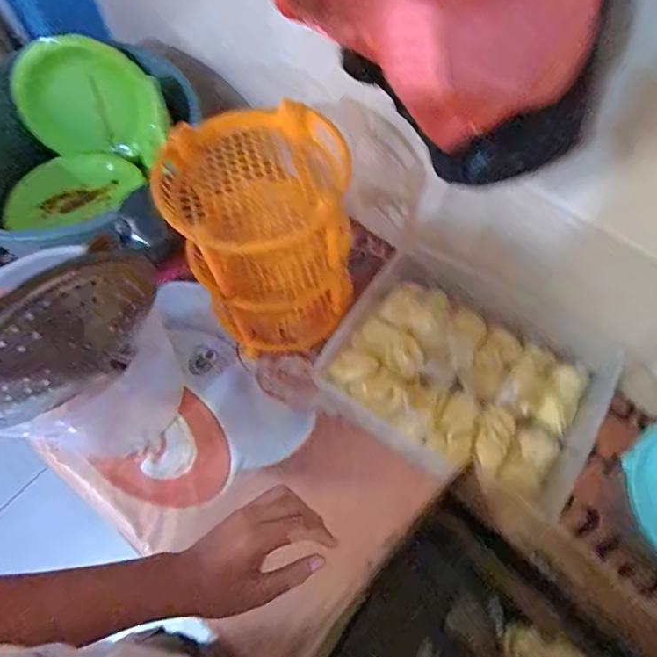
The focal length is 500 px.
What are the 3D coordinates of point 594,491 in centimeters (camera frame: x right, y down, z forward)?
(38.4, 23.5, 71.8)

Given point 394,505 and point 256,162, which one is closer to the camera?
point 256,162

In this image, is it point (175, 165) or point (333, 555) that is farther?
point (333, 555)

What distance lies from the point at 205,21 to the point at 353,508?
993 millimetres

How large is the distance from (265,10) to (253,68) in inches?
4.88

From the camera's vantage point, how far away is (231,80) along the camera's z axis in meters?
1.116

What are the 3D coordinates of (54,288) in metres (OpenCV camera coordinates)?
(-0.236, -0.035, 0.441)

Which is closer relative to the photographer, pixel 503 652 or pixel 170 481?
pixel 503 652

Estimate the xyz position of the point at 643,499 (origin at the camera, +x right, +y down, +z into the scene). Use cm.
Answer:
(39.6, 21.4, 62.4)

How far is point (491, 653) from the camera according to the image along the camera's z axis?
0.611 meters

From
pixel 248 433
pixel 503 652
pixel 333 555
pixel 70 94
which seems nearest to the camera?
pixel 503 652

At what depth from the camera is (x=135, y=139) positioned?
3.307 feet

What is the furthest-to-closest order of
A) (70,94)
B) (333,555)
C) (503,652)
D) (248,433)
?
(70,94) > (248,433) > (333,555) > (503,652)

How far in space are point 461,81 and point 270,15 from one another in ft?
2.730

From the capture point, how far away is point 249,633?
2.311 feet

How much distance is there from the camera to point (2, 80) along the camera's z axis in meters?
0.861

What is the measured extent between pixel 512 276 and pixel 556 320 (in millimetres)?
92

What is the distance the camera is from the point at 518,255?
0.688 m

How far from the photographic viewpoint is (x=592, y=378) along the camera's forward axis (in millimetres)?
722

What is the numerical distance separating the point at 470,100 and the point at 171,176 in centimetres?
37.0

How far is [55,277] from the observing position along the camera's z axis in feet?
1.430

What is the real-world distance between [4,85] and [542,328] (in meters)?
0.988

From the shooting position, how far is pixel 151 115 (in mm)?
961
